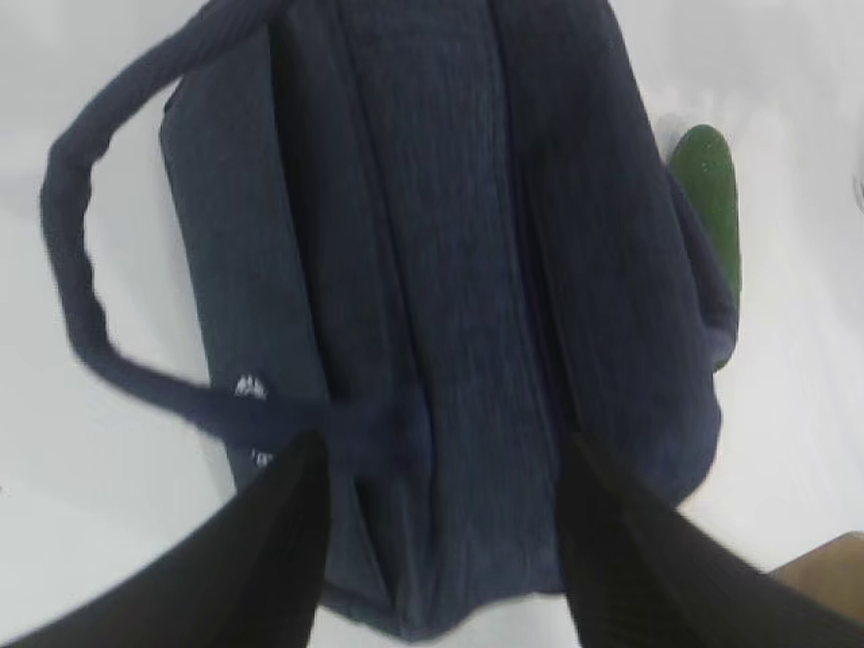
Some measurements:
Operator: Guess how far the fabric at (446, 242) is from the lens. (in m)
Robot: 0.166 m
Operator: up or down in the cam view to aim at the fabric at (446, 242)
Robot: up
